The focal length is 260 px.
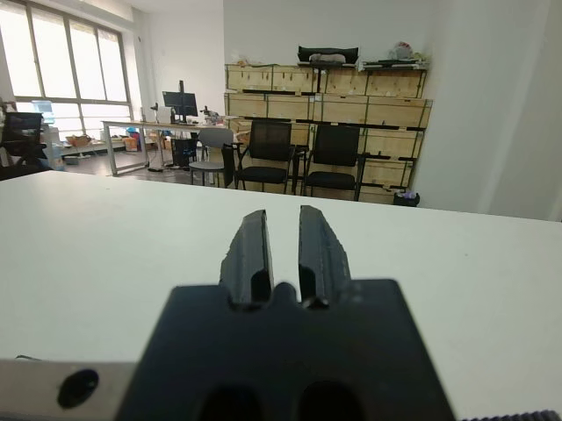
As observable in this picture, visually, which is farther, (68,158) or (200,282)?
(68,158)

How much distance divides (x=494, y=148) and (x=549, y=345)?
2.294 m

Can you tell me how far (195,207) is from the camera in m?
0.537

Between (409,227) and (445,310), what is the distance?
241 millimetres

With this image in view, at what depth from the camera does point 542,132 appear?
1.647m

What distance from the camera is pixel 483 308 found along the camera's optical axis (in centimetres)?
28.5

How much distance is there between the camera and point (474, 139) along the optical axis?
213.2cm

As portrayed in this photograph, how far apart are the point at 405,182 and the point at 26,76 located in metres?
4.890

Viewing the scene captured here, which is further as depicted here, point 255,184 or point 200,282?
point 255,184

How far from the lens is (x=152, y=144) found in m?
4.465

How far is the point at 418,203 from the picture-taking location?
2.684 metres

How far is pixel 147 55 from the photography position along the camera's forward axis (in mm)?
4072

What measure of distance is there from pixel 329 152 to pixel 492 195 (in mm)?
1415

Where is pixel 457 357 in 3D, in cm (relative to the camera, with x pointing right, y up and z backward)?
(14.3, -11.4, -22.2)

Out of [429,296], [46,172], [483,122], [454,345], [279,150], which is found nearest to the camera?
[454,345]

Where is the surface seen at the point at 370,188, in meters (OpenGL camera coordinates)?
(0.862, 0.398, -2.812)

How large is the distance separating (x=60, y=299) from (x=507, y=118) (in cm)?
256.1

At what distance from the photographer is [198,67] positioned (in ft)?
12.829

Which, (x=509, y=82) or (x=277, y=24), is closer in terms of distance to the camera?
(x=509, y=82)

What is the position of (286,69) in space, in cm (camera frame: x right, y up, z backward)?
(-4.0, 173.4, -290.3)

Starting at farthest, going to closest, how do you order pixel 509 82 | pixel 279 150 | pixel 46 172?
pixel 279 150
pixel 509 82
pixel 46 172

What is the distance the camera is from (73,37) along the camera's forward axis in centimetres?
368.2

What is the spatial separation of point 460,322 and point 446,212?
0.394 m
